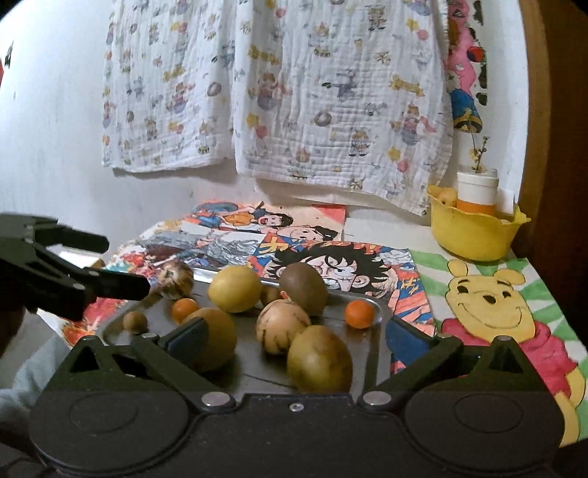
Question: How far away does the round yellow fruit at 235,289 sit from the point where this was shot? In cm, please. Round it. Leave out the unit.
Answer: 30

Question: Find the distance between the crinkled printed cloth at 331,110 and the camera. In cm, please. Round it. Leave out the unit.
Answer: 53

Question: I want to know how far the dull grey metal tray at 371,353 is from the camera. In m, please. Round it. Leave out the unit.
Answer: 0.25

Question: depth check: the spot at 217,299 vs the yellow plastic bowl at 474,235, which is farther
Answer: yellow plastic bowl at 474,235

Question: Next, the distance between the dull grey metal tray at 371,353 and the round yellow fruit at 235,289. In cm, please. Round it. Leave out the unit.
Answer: 16

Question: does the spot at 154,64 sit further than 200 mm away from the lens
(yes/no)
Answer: yes

